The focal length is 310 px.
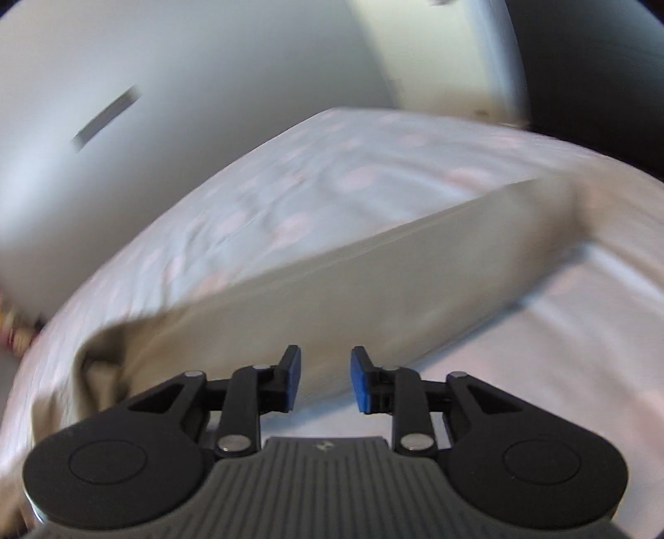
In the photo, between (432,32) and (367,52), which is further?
(367,52)

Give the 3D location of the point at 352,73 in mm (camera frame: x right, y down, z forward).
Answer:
(151, -1326, 1672)

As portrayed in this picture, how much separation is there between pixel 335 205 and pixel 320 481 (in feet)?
1.492

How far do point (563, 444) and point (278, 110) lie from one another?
1.907m

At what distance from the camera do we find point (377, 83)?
1.777m

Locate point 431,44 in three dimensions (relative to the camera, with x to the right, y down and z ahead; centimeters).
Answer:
(54.6, -125.0, 123.2)

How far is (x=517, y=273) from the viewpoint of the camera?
248 millimetres

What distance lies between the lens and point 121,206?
1.450 m

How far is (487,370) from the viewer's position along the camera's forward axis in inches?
8.39

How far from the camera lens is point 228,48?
4.254 ft

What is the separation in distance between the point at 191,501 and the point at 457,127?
2.093ft

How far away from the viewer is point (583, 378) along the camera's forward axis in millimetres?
166

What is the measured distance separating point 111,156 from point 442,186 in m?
1.713

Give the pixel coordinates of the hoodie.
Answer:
(374, 281)

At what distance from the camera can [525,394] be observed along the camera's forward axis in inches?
7.28

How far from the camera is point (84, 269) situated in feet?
4.825

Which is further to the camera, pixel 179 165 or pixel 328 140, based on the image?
pixel 179 165

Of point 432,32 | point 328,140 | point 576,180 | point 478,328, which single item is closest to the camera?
point 478,328
